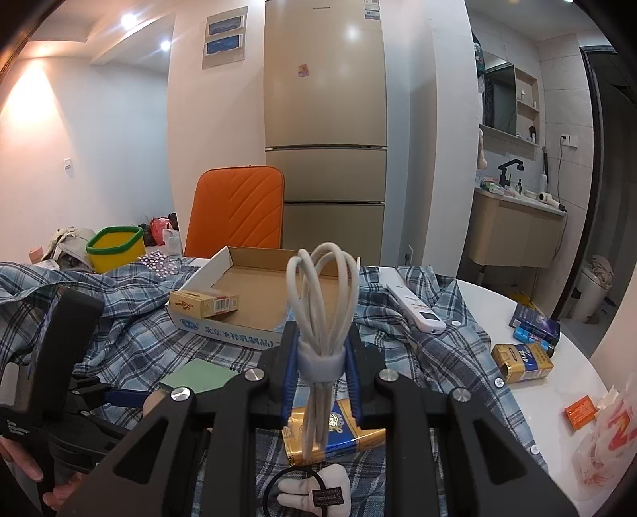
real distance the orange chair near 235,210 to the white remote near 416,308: 557 mm
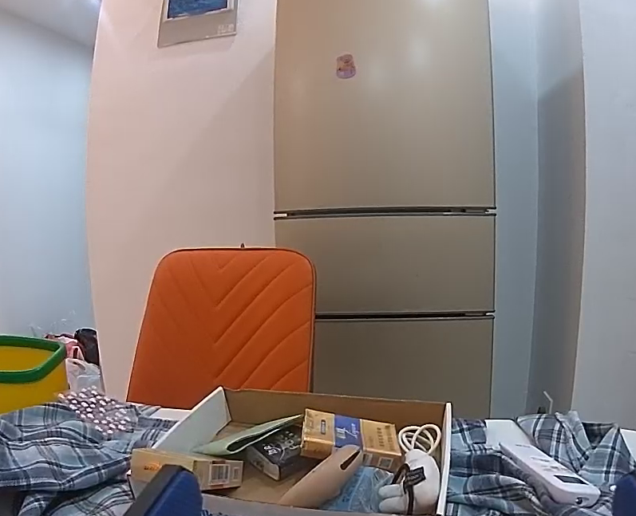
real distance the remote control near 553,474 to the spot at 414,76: 986 mm
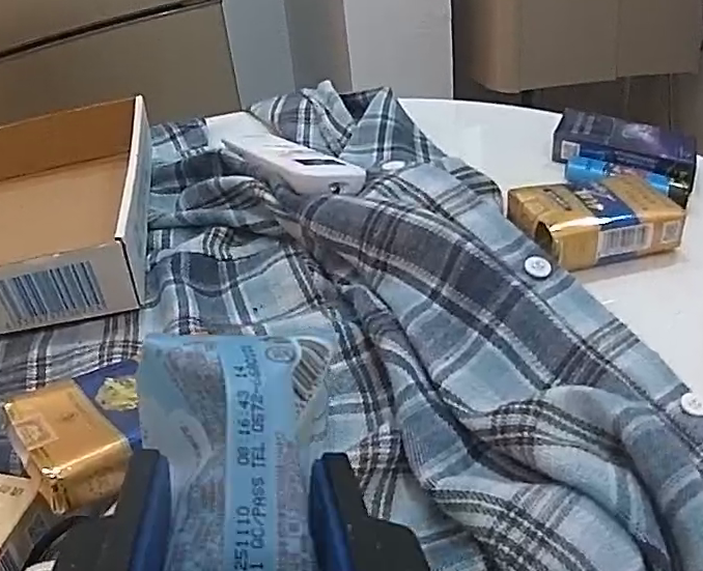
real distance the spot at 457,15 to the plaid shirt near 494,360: 1353 mm
